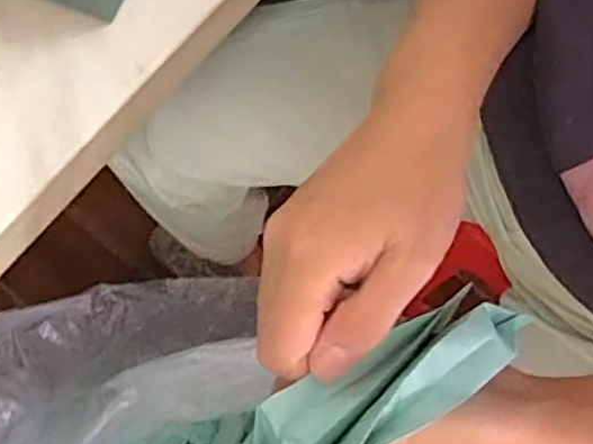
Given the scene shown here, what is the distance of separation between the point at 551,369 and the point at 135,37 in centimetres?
37.0

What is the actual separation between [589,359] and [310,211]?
31.6 centimetres

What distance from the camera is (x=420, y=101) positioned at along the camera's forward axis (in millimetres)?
296

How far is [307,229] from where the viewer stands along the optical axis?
0.261 meters

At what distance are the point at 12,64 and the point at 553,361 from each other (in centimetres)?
40.9

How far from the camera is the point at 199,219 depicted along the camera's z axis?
730 mm

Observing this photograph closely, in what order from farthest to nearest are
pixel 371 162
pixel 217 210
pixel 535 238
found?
pixel 217 210, pixel 535 238, pixel 371 162

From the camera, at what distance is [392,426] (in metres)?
0.253

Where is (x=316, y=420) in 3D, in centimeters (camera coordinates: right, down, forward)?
(0.7, 7.2, 25.8)

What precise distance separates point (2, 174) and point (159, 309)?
30.2cm

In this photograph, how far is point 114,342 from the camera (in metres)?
0.652

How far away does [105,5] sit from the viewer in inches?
15.16

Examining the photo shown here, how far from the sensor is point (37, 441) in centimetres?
60.2

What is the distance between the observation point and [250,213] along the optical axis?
804mm

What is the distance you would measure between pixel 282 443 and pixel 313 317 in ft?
0.149

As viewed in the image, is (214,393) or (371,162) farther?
(214,393)

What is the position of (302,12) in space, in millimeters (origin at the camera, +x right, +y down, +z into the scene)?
(5, -160, 557)

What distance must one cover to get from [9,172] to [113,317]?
0.292m

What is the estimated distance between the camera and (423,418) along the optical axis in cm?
25.9

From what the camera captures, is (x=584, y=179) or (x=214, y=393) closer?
(x=584, y=179)

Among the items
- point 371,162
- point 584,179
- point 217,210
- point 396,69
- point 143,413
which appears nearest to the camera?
point 371,162

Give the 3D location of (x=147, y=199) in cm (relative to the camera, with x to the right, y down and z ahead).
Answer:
(-14.3, -2.1, 71.0)

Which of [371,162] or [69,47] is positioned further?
[69,47]
